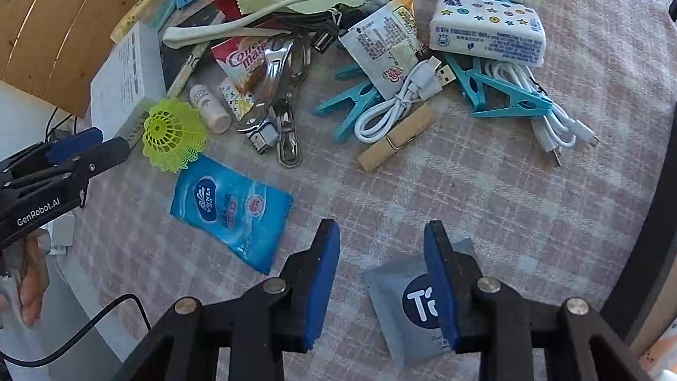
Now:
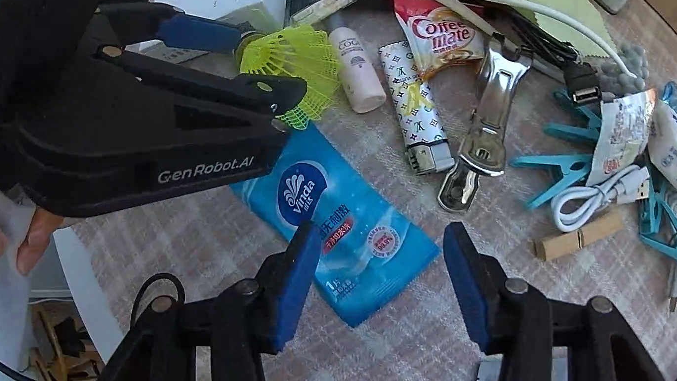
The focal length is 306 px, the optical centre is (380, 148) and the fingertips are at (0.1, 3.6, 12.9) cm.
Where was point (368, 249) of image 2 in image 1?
[248, 214]
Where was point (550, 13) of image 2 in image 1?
[295, 0]
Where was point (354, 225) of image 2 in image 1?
[236, 203]
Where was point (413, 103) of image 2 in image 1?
[243, 111]
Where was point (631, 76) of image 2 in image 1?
out of view
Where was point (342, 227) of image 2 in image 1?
[231, 207]
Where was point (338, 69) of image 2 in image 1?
[199, 113]
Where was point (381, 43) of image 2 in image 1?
[222, 82]
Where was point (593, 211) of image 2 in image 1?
[396, 115]
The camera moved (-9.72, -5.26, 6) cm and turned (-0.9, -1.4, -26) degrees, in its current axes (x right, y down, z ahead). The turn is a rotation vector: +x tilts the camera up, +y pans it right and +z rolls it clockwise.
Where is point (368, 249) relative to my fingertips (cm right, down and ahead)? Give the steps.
Match in image 1: (248, 214)
Lens distortion: too large to triangulate
Depth by eye ≈ 15.0 cm
Right of the camera ≈ -0.6 cm
Down from the camera ≈ 5.2 cm
Offset = (right, down, depth) − fingertips = (-0.6, 5.2, 15.0) − (0.1, 3.6, 12.9) = (-0.7, 1.6, 2.1) cm
Is that point where the fingertips would close? no
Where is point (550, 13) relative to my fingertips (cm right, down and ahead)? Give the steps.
Match in image 1: (295, 0)
Lens distortion: too large to triangulate
Depth by eye ≈ 13.3 cm
Right of the camera ≈ 9.0 cm
Down from the camera ≈ -7.2 cm
Offset = (right, down, depth) − fingertips = (9.0, -7.2, 13.3) − (0.1, 3.6, 12.9) = (8.9, -10.8, 0.4) cm
Is that point where the fingertips would close? no
